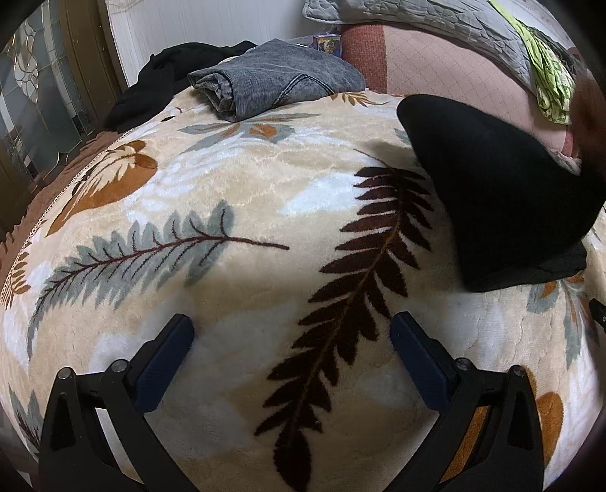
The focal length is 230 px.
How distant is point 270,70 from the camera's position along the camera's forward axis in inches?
10.69

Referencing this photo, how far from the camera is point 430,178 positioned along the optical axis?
17.0cm

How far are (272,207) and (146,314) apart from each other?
0.102m

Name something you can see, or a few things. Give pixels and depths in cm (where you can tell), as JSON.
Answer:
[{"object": "leaf-patterned blanket", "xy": [246, 212], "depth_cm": 14.9}, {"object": "black garment", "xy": [158, 83], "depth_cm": 34.8}, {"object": "glass door", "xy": [38, 94]}]

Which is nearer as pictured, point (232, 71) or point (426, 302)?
point (426, 302)

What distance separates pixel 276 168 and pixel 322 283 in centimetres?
10.2

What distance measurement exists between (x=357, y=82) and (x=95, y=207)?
16.25 inches

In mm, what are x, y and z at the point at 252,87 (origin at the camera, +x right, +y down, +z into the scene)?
(-47, -195, 235)

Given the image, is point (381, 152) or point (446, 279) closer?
point (446, 279)

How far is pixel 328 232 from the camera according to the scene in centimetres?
13.9

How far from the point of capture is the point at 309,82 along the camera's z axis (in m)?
0.268

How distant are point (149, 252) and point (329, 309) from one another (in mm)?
119

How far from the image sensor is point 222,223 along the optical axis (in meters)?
0.143

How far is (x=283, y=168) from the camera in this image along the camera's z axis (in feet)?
0.577

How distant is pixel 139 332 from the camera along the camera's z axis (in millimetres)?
101

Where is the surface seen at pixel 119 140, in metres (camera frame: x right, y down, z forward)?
(-0.305, -0.189, 0.299)

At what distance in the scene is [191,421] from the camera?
75mm

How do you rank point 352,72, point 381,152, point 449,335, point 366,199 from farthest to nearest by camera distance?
point 352,72 > point 381,152 > point 366,199 > point 449,335
